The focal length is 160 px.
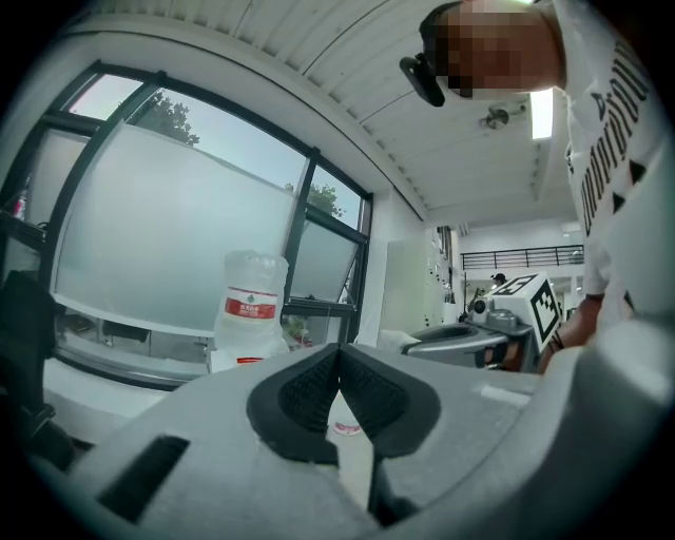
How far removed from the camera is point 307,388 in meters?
0.067

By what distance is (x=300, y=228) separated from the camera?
1284 millimetres

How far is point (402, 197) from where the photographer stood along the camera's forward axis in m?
2.105

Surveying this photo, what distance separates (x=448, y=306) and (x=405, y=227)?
124.2 centimetres

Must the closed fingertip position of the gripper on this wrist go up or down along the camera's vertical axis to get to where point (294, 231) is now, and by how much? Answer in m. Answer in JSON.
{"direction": "up", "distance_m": 0.338}

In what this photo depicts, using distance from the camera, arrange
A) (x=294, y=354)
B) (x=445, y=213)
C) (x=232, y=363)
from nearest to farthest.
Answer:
(x=294, y=354) → (x=232, y=363) → (x=445, y=213)

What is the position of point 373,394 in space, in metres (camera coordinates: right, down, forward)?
(0.018, 0.064, 0.066)

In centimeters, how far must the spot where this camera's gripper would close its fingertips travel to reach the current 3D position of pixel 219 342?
67.6

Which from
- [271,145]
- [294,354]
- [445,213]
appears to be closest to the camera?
[294,354]

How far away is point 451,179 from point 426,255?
1418 millimetres

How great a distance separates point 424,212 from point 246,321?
9.849 ft

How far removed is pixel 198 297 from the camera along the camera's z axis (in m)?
0.836

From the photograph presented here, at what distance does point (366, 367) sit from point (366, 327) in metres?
1.648

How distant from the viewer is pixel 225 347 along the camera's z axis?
51.1 cm

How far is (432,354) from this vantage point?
0.126 metres

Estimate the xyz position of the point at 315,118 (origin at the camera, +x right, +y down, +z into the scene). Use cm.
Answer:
(-19.8, -134.0, 112.7)

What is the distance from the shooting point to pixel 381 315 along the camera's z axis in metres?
1.520

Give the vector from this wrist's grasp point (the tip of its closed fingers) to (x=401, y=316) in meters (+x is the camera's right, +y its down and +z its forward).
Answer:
(0.577, 0.413, 1.264)

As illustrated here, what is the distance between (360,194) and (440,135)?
118.3 cm

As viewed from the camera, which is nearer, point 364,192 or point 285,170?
point 285,170

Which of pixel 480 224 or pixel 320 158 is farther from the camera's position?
pixel 480 224

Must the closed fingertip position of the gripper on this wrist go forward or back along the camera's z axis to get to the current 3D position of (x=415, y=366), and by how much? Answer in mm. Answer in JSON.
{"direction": "back", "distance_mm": 45}

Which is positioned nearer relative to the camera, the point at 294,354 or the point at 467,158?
the point at 294,354

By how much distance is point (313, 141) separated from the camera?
4.502 feet

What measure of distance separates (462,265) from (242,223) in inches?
330.31

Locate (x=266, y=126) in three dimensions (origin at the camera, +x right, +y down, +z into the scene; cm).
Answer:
(-66.2, -130.3, 111.5)

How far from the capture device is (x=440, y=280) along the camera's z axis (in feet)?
5.296
